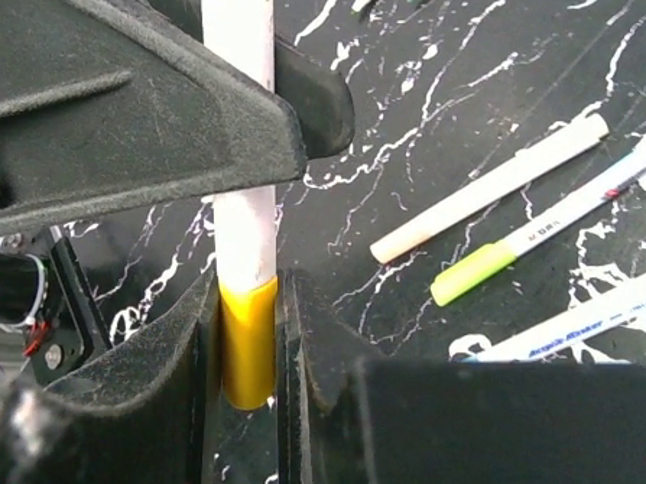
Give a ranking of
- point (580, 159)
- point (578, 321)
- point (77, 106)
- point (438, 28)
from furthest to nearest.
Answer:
point (438, 28)
point (580, 159)
point (578, 321)
point (77, 106)

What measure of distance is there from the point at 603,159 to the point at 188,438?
0.780ft

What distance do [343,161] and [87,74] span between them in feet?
0.79

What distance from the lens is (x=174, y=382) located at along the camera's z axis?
0.239ft

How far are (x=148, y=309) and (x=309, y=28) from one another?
23.0cm

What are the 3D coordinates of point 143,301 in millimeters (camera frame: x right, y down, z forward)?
(-133, 44, 417)

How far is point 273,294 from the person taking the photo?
4.80 inches

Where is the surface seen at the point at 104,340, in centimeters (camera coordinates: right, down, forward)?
(-17.0, 7.6, 43.5)

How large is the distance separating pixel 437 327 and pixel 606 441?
25.4 cm

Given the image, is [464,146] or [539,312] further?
[464,146]

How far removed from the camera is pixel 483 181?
27.6cm

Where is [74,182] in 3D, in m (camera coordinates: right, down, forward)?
(-0.050, -0.012, 0.111)

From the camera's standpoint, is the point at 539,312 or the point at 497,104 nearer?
the point at 539,312

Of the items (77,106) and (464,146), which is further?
(464,146)

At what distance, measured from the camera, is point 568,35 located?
0.896ft

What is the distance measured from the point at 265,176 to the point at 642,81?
0.22 metres

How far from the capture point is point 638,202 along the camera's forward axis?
0.798ft

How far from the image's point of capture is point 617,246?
244 millimetres

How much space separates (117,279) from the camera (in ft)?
1.45

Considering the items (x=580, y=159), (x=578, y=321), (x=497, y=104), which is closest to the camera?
(x=578, y=321)

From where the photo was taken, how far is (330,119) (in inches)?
4.25

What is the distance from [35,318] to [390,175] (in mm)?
346

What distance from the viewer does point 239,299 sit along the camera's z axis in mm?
118
